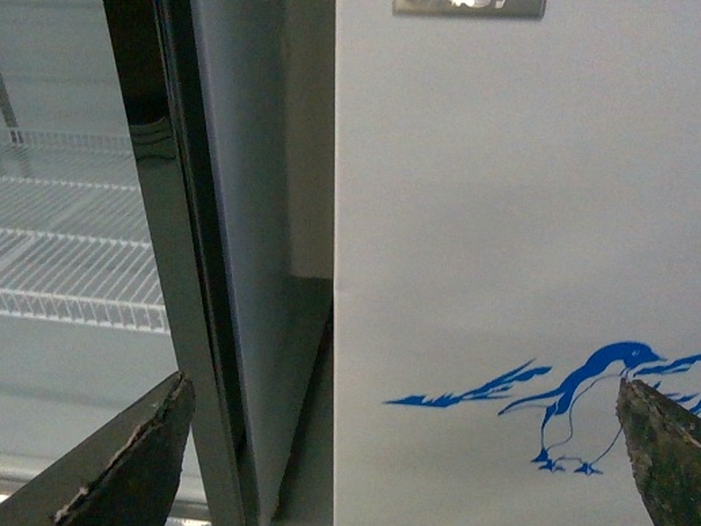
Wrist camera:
<question>ok so the surface at (483, 369) and the surface at (426, 16), which one is further away from the camera in this shot
Answer in JSON.</question>
<answer>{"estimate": "surface at (483, 369)"}</answer>
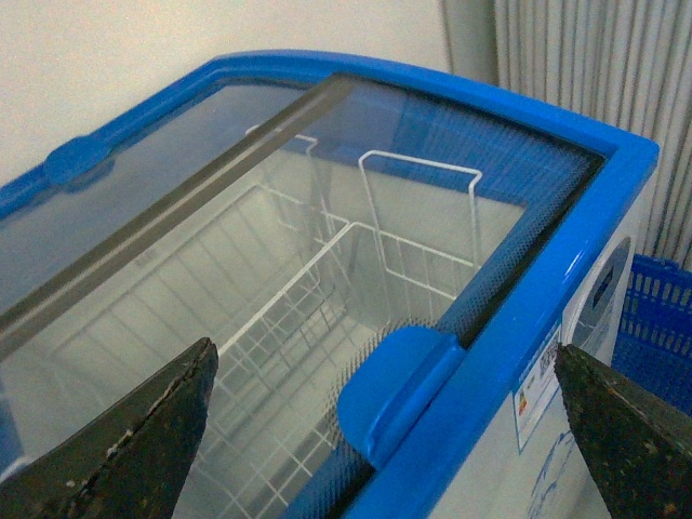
<question>ok so the surface at (300, 203) and the surface at (663, 265), which one is further away from the camera in this shot
Answer in JSON.</question>
<answer>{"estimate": "surface at (663, 265)"}</answer>
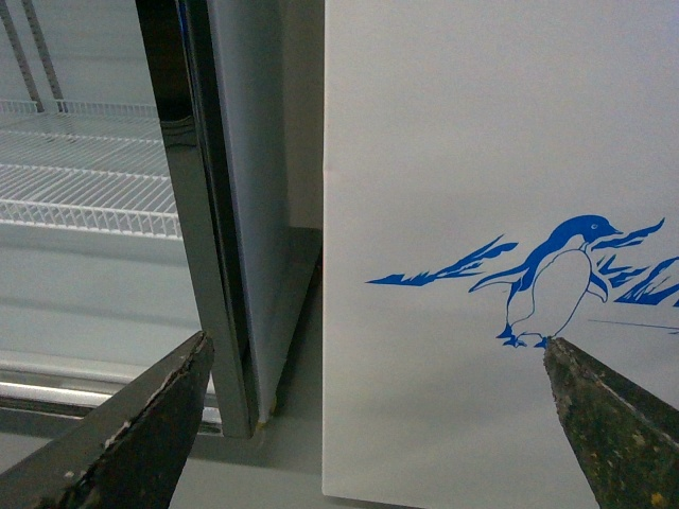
<question>ok so the surface at (137, 468) and the surface at (256, 463), which one is further away from the camera in this shot
Answer in JSON.</question>
<answer>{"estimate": "surface at (256, 463)"}</answer>
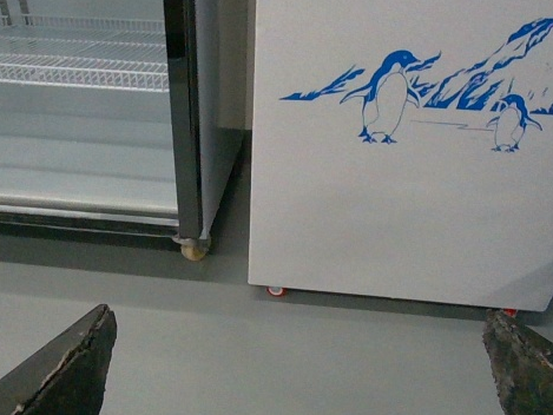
<question>ok so the surface at (302, 104) and the surface at (195, 242), which one is further away from the camera in this shot
Answer in JSON.</question>
<answer>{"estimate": "surface at (195, 242)"}</answer>
